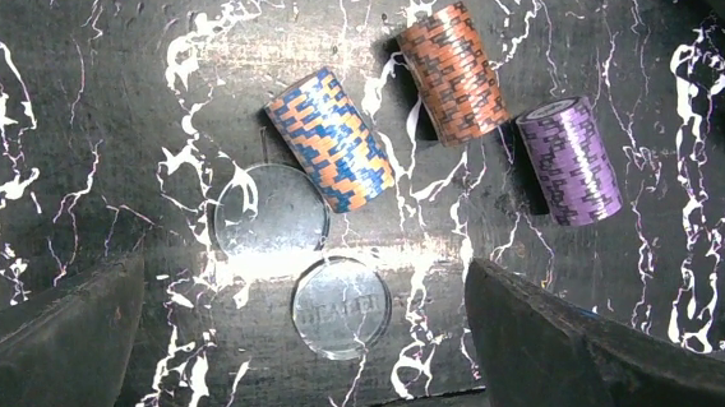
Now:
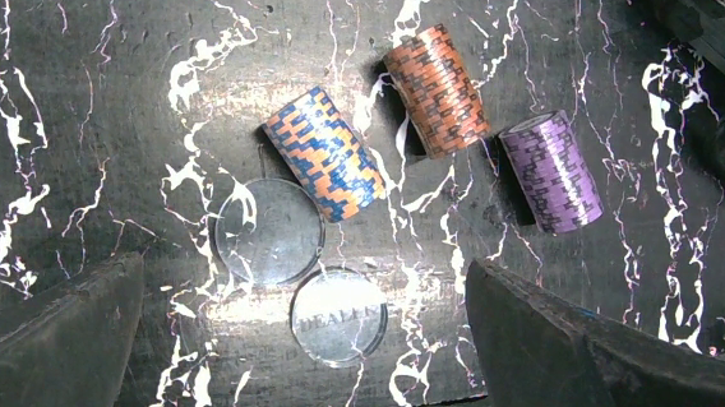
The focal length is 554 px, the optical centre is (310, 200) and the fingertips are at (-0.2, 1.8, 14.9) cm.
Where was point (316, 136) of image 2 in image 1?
[323, 123]
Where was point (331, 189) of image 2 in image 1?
[337, 179]
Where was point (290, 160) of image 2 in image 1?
[294, 146]
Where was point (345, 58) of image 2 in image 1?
[355, 35]
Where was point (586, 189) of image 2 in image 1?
[606, 182]
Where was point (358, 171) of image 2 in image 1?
[366, 161]
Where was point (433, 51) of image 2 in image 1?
[451, 32]
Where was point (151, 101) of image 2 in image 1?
[146, 79]
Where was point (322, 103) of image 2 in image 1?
[330, 87]
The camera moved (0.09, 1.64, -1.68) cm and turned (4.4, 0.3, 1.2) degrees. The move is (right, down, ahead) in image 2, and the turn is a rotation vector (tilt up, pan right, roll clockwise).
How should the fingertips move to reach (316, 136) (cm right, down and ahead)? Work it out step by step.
Same point in image 1: (323, 123)
Lens distortion: small
Without the rotation = (323, 123) rotated by (-4.4, -0.3, -1.2) degrees = (319, 166)
Shift in y = 166 − 136 = 30 px
Pixels from centre = 166 − 200 = -34 px
Depth = (focal length × move down − pixels from centre × move ahead) / shift = (554 × 1.64 − (-34) × (-1.68)) / 30 = (908.56 − 57.12) / 30 = 851.44 / 30 = 28.4 cm
Right of the camera = (x − centre x) × depth / focal length = (316 − 310) × 28.4 / 554 = 0.3 cm
Down from the camera = (y − centre y) × depth / focal length = (136 − 200) × 28.4 / 554 = -3.3 cm
From the fingertips = (right, down, depth) − fingertips = (0.3, -3.3, 28.4) − (-0.2, 1.8, 14.9) = (0.5, -5.1, 13.5) cm
If I closed now, would that point be between the fingertips? no
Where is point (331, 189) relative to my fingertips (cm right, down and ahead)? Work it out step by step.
Same point in image 1: (337, 179)
Lens distortion: small
Without the rotation = (337, 179) rotated by (-4.4, -0.3, -1.2) degrees = (334, 221)
Shift in y = 221 − 189 = 32 px
Pixels from centre = 221 − 200 = 21 px
Depth = (focal length × move down − pixels from centre × move ahead) / shift = (554 × 1.64 − 21 × (-1.68)) / 32 = (908.56 − (-35.28)) / 32 = 943.84 / 32 = 29.5 cm
Right of the camera = (x − centre x) × depth / focal length = (331 − 310) × 29.5 / 554 = 1.1 cm
Down from the camera = (y − centre y) × depth / focal length = (189 − 200) × 29.5 / 554 = -0.6 cm
From the fingertips = (right, down, depth) − fingertips = (1.1, -0.6, 29.5) − (-0.2, 1.8, 14.9) = (1.3, -2.4, 14.6) cm
If I closed now, would that point be between the fingertips? no
